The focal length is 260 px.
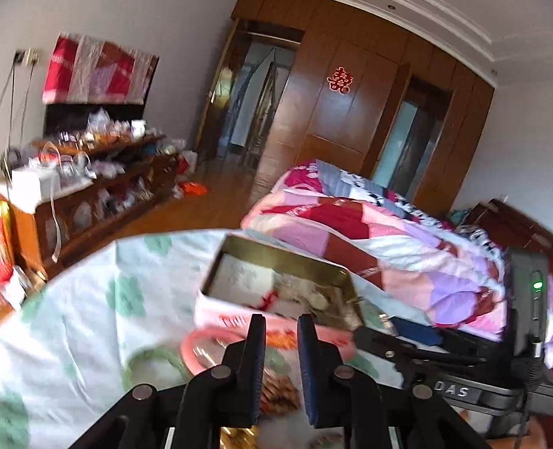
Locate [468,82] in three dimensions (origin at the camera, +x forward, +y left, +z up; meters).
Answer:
(2.272, -2.445, 1.963)

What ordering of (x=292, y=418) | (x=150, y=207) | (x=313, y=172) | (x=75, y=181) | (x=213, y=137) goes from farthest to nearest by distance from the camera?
1. (x=213, y=137)
2. (x=150, y=207)
3. (x=313, y=172)
4. (x=75, y=181)
5. (x=292, y=418)

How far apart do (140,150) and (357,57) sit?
2577 millimetres

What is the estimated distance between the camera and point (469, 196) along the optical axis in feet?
8.64

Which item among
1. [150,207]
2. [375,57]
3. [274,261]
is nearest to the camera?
[274,261]

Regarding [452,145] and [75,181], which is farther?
[452,145]

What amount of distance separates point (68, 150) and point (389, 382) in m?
1.40

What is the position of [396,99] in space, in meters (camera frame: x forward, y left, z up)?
(2.479, -1.341, 1.473)

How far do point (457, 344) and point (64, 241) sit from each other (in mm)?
1361

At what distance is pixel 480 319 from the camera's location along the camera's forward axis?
0.67 meters

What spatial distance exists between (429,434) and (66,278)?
35.5 cm

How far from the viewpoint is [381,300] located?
0.41m

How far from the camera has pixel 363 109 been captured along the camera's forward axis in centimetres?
273.2

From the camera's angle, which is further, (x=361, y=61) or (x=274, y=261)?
(x=361, y=61)

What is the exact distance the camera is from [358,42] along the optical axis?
2.43 metres

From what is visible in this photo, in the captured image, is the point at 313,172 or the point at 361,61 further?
the point at 361,61

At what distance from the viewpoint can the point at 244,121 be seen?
415.8 centimetres

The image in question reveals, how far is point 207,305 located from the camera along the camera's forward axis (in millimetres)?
247

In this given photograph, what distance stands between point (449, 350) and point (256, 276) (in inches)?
11.03

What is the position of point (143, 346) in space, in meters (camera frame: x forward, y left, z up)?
(0.209, 0.133, -0.117)

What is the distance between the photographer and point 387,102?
2.64m

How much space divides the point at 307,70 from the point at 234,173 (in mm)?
1670

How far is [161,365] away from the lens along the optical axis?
0.20 meters
